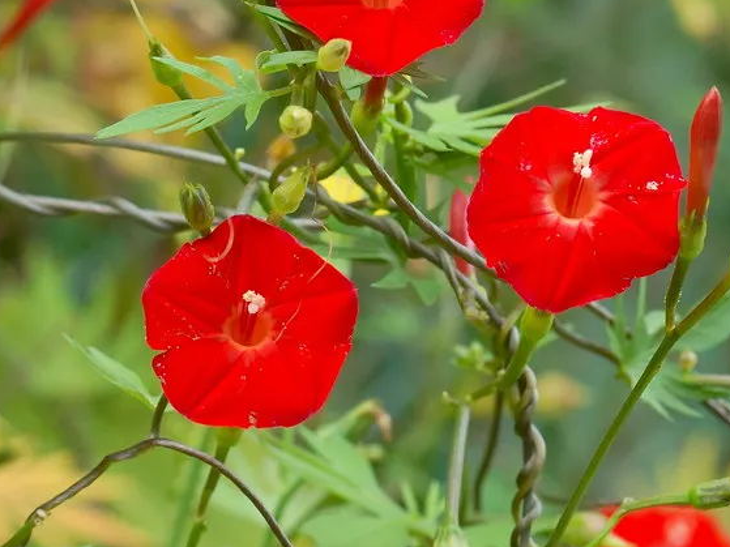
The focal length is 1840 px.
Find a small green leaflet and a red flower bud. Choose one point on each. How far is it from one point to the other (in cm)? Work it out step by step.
Small green leaflet: pixel (199, 107), depth ≈ 21.6 cm
Red flower bud: pixel (703, 153), depth ≈ 22.4 cm
Offset across the image ≈ 6.1 cm
Depth offset = 22.4 - 21.6 = 0.8 cm
Distance = sqrt(offset across the image^2 + depth offset^2) = sqrt(6.1^2 + 0.8^2) = 6.2 cm
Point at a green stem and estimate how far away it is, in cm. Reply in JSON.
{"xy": [631, 404], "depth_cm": 22.4}
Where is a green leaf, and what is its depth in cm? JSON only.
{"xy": [118, 374], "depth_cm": 22.7}
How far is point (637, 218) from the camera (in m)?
0.223
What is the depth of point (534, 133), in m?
0.223
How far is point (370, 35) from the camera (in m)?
0.215
